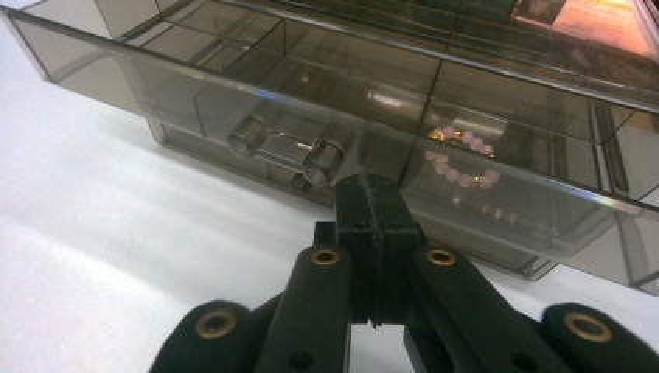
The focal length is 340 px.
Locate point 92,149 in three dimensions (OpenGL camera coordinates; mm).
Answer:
(-149, 23, -212)

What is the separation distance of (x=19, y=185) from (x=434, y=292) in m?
0.237

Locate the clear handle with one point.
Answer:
(286, 151)

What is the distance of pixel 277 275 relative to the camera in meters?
0.168

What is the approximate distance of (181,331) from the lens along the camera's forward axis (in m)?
0.055

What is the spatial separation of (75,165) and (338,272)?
0.210 m

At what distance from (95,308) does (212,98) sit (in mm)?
115

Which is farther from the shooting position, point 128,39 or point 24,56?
point 24,56

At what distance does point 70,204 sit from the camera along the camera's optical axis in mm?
187

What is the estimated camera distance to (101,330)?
148 mm

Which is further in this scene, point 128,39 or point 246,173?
point 246,173

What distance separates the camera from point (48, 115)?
0.229 metres

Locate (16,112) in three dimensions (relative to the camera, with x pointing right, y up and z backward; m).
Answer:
(-0.213, 0.050, -0.229)

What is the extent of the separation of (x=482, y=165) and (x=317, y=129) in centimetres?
4.8

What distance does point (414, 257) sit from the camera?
72 mm

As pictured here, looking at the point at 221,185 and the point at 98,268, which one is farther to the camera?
the point at 221,185

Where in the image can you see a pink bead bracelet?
[462, 160]

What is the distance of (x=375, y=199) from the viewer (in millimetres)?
87

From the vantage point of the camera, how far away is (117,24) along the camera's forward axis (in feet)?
0.520
